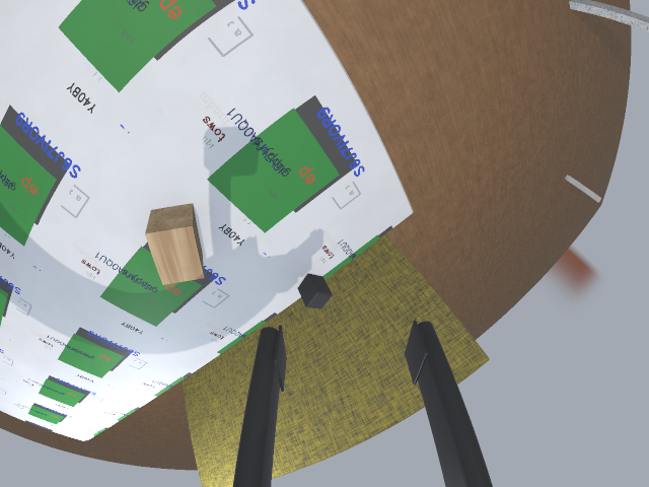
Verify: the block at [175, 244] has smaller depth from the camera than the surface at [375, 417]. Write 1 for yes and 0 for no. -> 1
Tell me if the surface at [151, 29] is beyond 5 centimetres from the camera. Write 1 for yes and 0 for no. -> 1
